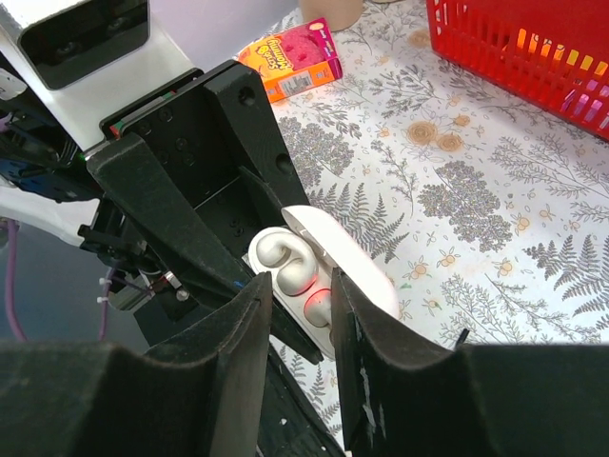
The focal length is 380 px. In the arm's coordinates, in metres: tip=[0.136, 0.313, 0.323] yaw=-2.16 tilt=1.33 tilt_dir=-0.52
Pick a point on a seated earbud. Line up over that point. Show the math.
Seated earbud: at (297, 275)
Where the gripper would land: (301, 280)
Gap right in the image ≈ -0.001 m
Gap up in the image ≈ 0.002 m
Image right, in the arm's axes = (cos(yaw), sin(yaw)) = (cos(-2.16), sin(-2.16)) = (-0.556, -0.831)
Image up, in the arm's axes = (-sin(yaw), cos(yaw)) = (0.831, -0.556)
Move = gap right · image right + gap up · image up = -0.001 · (-0.556, -0.831) + 0.002 · (0.831, -0.556) = (0.002, 0.000) m
New position = tip + move = (0.136, 0.313) + (0.002, 0.000) = (0.138, 0.313) m
Length of the move = √(0.002² + 0.000²) = 0.002 m
Lined up to begin with (within 0.02 m)? 0.002 < 0.02, so yes
